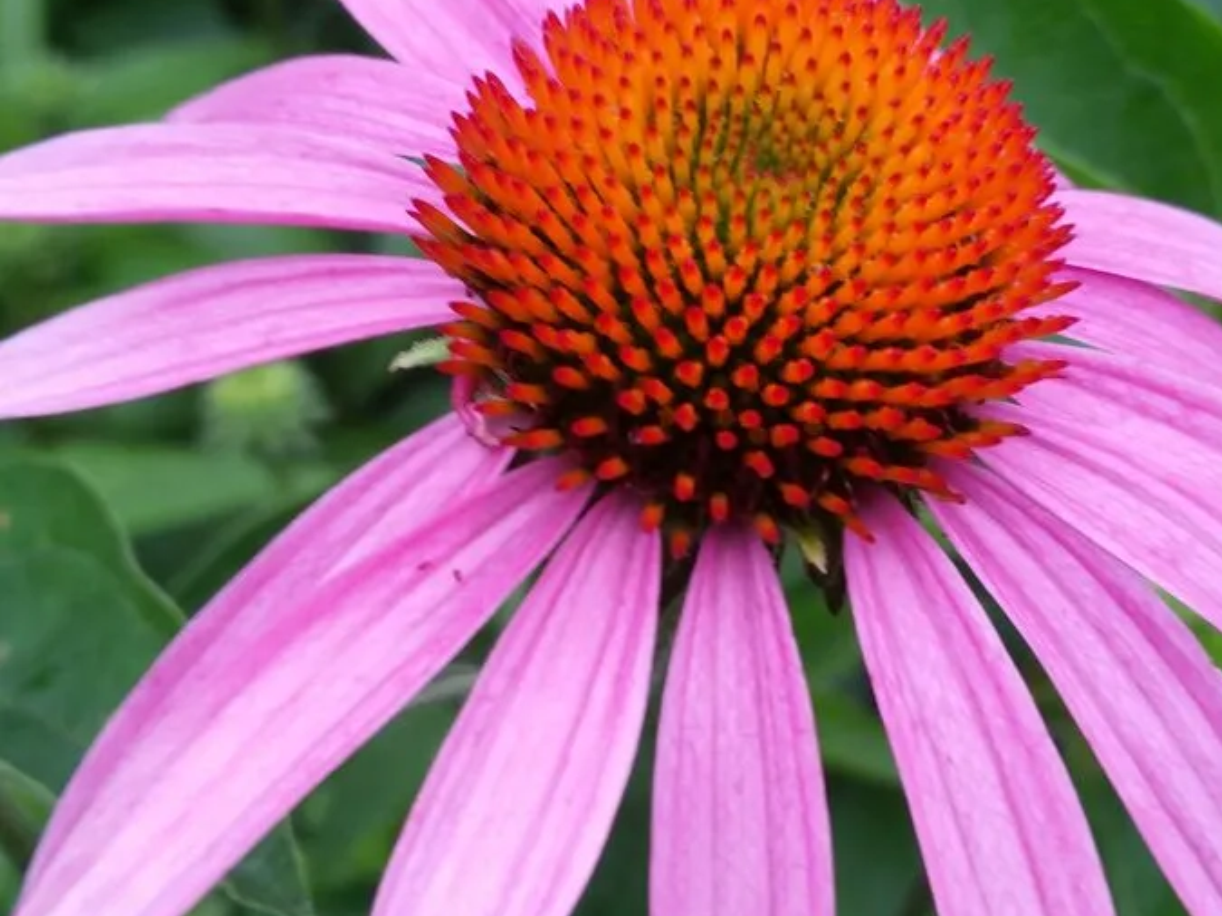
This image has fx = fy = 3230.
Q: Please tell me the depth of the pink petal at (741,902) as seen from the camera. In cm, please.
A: 18 centimetres.
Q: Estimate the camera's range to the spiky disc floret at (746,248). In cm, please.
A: 20 centimetres.
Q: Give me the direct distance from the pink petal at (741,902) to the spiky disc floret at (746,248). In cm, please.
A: 4 centimetres.
